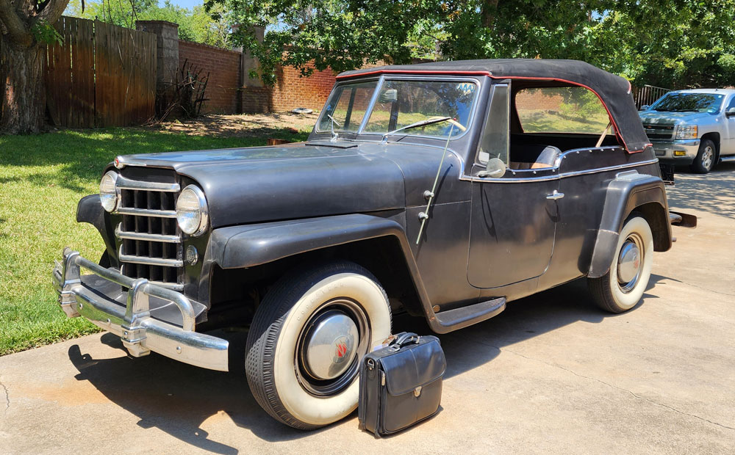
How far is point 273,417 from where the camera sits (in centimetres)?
307

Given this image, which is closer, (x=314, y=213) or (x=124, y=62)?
(x=314, y=213)

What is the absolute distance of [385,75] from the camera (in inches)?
169

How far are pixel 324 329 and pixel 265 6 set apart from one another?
11145 mm

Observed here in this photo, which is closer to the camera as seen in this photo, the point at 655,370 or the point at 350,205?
the point at 350,205

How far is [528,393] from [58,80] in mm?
11637

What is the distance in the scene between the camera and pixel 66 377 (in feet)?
12.2

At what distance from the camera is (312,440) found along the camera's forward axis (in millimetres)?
3090

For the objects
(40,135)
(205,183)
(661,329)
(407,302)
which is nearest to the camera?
(205,183)

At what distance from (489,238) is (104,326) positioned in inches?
87.0

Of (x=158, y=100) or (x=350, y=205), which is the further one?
(x=158, y=100)

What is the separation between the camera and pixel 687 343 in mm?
4480

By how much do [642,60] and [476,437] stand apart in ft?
77.5

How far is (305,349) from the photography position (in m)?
3.08

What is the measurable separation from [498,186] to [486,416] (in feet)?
4.53

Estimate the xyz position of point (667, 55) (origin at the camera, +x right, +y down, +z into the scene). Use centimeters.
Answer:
(1041, -598, 2228)

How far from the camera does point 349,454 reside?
2.96m

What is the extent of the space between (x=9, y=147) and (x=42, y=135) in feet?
4.86

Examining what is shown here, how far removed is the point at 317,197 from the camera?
3193mm

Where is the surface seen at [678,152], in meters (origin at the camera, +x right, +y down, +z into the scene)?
(6.47, -1.57, 13.40)

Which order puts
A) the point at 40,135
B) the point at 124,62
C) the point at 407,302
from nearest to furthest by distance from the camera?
the point at 407,302, the point at 40,135, the point at 124,62

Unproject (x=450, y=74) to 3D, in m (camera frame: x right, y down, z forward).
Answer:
(0.53, -0.97, 4.09)

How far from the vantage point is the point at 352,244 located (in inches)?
138
